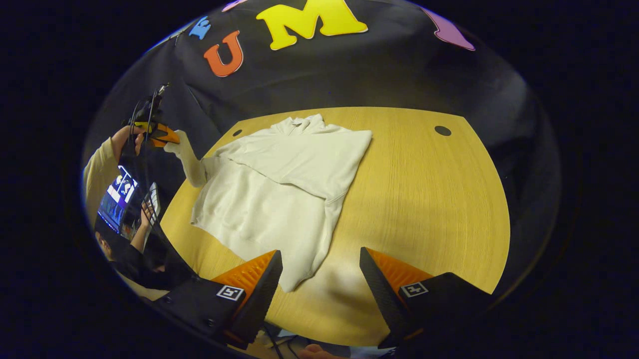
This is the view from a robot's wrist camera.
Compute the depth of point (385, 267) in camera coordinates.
102 millimetres
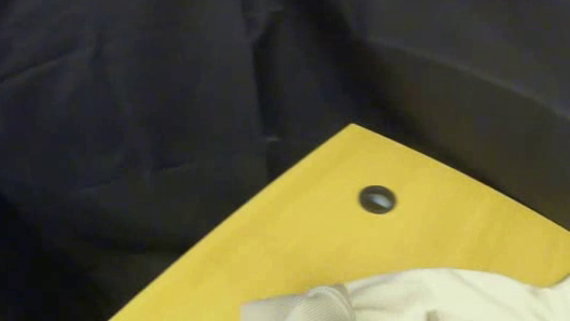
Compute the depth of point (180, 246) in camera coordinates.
954 millimetres
